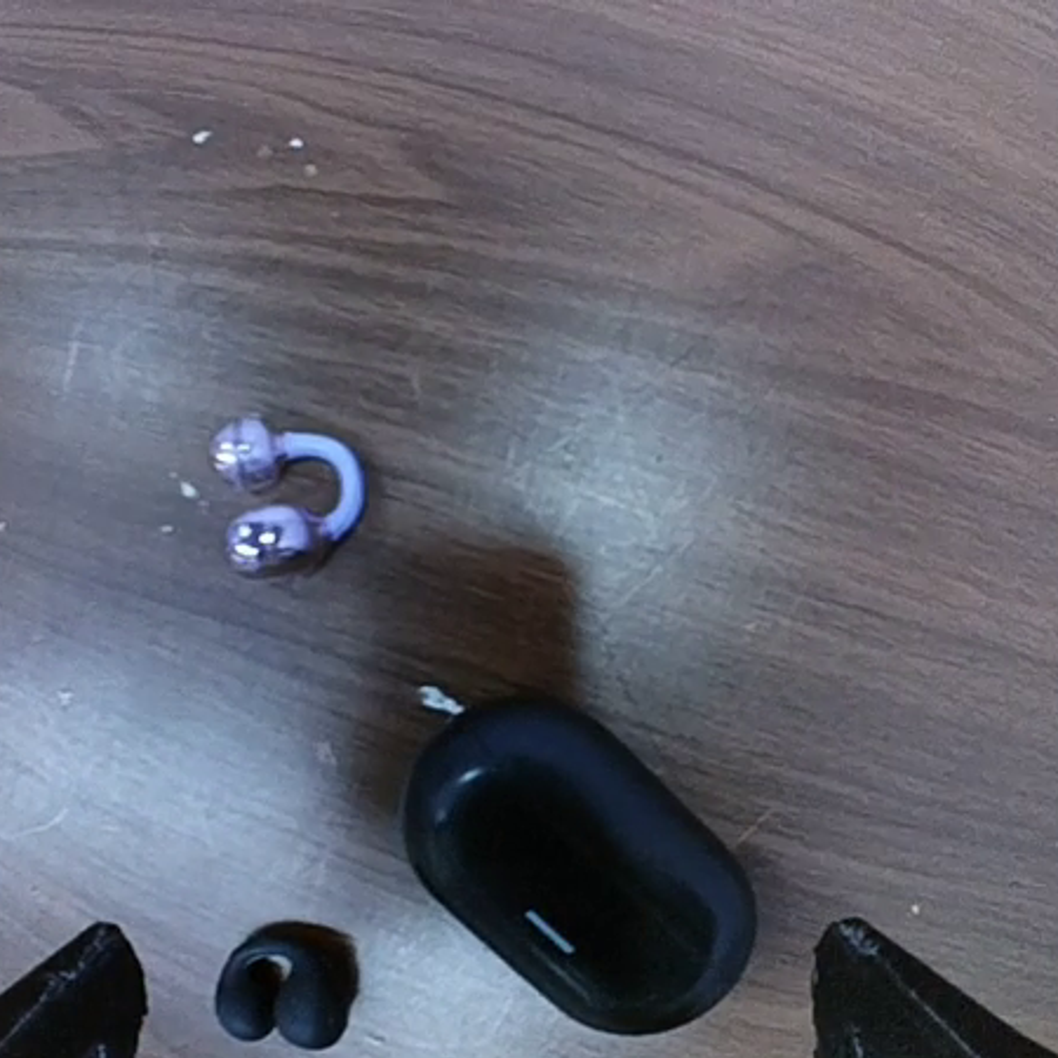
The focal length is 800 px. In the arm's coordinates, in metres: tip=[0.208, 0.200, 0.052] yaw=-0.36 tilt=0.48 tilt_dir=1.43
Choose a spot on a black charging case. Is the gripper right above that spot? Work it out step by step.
Black charging case: pixel (544, 835)
Going straight down, the gripper lands at: (495, 918)
Offset right in the image ≈ 0.008 m
Offset up in the image ≈ 0.014 m
Image right, in the arm's axes = (cos(yaw), sin(yaw)) = (cos(-0.36), sin(-0.36)) = (0.936, -0.352)
Image up, in the arm's axes = (-sin(yaw), cos(yaw)) = (0.352, 0.936)
Move = offset right · image right + offset up · image up = 0.008 · (0.936, -0.352) + 0.014 · (0.352, 0.936) = (0.012, 0.010) m
New position = tip + move = (0.208, 0.200) + (0.012, 0.010) = (0.220, 0.210) m
Distance to move = √(0.012² + 0.010²) = 0.016 m
Lined up (within 0.02 m)? 0.016 < 0.02, so yes
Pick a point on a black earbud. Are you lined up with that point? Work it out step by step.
Black earbud: pixel (290, 981)
Going straight down, the gripper lands at: (495, 918)
Offset right in the image ≈ -0.039 m
Offset up in the image ≈ -0.021 m
Image right, in the arm's axes = (cos(yaw), sin(yaw)) = (cos(-0.36), sin(-0.36)) = (0.936, -0.352)
Image up, in the arm's axes = (-sin(yaw), cos(yaw)) = (0.352, 0.936)
Move = offset right · image right + offset up · image up = -0.039 · (0.936, -0.352) + (-0.021) · (0.352, 0.936) = (-0.044, -0.006) m
New position = tip + move = (0.208, 0.200) + (-0.044, -0.006) = (0.164, 0.194) m
Distance to move = √((-0.044)² + (-0.006)²) = 0.044 m
Lined up (within 0.02 m)? 0.044 ≥ 0.02, so no
